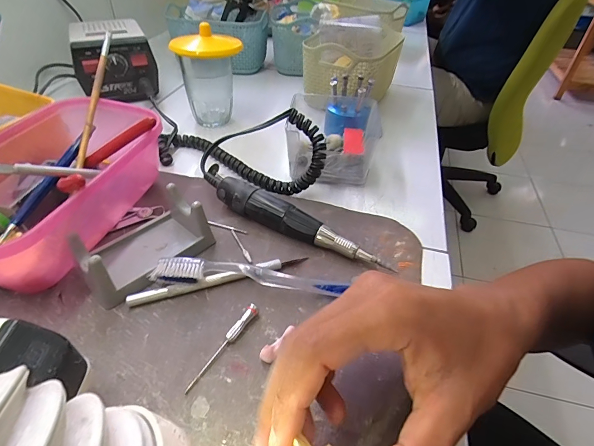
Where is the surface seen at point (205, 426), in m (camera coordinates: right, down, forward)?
(-0.051, 0.115, 0.204)

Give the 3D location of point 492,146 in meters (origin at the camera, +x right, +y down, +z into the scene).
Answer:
(0.671, -0.261, 1.237)

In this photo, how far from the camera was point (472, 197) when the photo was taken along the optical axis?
1.608 m

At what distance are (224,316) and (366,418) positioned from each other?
4.50 inches

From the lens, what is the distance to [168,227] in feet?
1.041

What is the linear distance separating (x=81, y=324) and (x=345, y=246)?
203 mm

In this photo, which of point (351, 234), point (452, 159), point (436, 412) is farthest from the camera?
point (452, 159)

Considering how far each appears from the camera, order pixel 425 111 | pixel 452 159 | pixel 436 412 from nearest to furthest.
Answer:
pixel 436 412 < pixel 425 111 < pixel 452 159

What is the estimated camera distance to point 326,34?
0.479 m

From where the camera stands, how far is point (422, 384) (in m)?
0.163

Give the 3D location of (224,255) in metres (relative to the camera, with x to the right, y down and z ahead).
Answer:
(-0.061, 0.027, 0.303)

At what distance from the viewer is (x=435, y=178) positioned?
1.354 ft

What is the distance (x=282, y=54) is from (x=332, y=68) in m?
0.178

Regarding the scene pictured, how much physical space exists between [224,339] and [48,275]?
0.452ft

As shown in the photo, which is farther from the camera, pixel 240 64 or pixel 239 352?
pixel 240 64

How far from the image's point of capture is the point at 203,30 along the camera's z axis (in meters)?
0.425

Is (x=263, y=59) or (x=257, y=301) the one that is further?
(x=263, y=59)

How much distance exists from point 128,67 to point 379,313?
0.500 m

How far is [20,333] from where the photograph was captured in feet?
0.565

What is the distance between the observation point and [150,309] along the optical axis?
261mm

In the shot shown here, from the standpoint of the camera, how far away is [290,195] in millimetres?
366

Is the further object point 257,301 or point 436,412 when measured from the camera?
point 257,301

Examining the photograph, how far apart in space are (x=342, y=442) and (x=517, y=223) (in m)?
1.616
